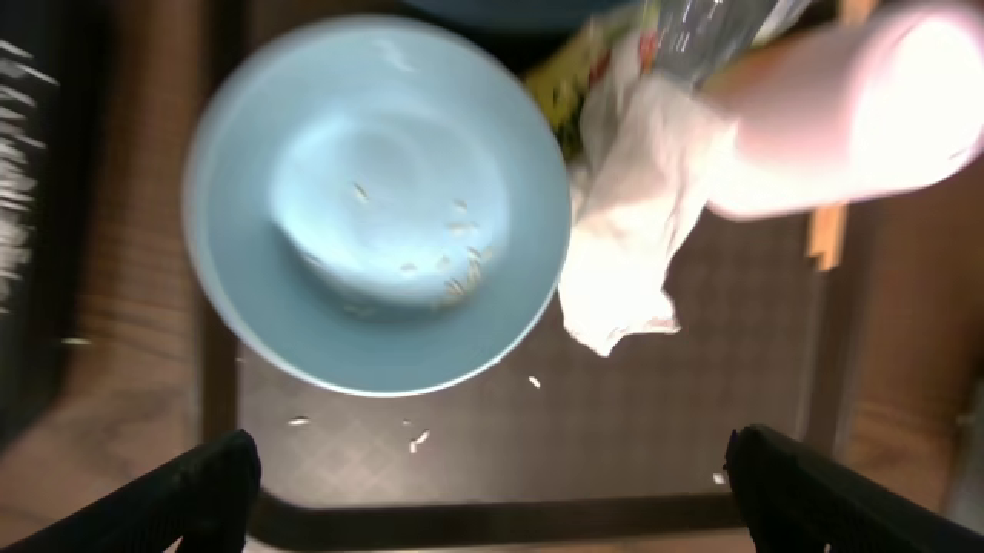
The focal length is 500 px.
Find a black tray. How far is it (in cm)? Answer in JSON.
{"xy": [578, 460], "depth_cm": 23.6}
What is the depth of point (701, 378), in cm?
24.5
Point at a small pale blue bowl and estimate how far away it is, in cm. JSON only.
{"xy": [377, 200], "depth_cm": 20.2}
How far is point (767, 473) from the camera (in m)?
0.084
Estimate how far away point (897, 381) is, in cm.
27.4
